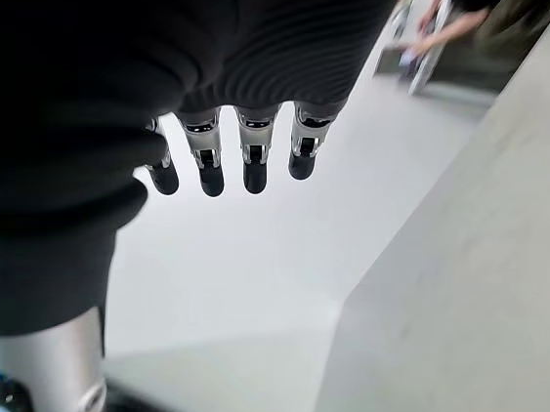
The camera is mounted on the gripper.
- nearest to cam (the spot at pixel [298, 155]|the spot at pixel [78, 287]): The spot at pixel [78, 287]
- true distance the spot at pixel [298, 155] to the spot at pixel [114, 208]: 0.120 meters
- the spot at pixel [114, 208] depth value: 0.059 meters
